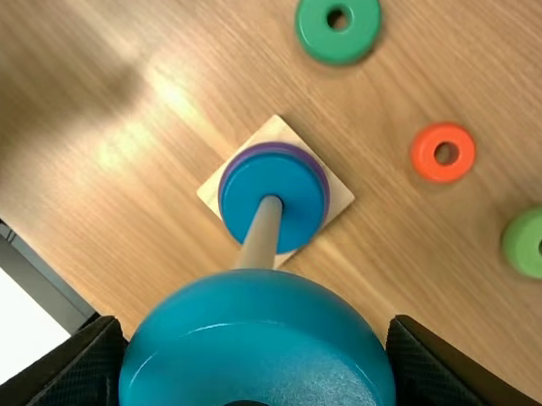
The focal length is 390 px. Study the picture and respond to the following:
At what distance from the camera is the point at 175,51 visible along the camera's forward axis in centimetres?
28.7

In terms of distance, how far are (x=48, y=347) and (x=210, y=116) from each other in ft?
0.851

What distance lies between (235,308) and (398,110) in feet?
0.823

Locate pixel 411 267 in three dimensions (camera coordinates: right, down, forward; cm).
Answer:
(11.1, 5.1, 31.3)

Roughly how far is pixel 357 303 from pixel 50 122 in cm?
28.7

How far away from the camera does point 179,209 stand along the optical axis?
1.020 feet

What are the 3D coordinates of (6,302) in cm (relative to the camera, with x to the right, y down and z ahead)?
(-24.0, 9.1, 34.1)

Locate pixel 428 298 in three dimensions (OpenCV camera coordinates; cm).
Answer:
(12.6, 7.7, 31.7)

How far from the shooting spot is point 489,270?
31.0cm

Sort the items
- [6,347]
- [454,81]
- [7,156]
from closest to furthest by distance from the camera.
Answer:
[454,81] → [7,156] → [6,347]

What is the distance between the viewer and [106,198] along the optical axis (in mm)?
312

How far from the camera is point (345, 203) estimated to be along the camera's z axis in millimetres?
285

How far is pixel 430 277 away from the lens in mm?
314

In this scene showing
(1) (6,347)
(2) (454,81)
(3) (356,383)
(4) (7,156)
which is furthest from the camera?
(1) (6,347)

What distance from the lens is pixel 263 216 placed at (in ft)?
0.675

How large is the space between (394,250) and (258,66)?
0.176 m

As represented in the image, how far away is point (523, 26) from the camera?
0.896ft

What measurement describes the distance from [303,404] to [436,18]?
0.281 m

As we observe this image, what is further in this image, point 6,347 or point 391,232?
point 6,347

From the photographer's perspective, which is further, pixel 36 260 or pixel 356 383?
pixel 36 260

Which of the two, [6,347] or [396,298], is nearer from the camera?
[396,298]

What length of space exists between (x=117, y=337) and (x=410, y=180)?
25.7 cm

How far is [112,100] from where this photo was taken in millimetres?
296
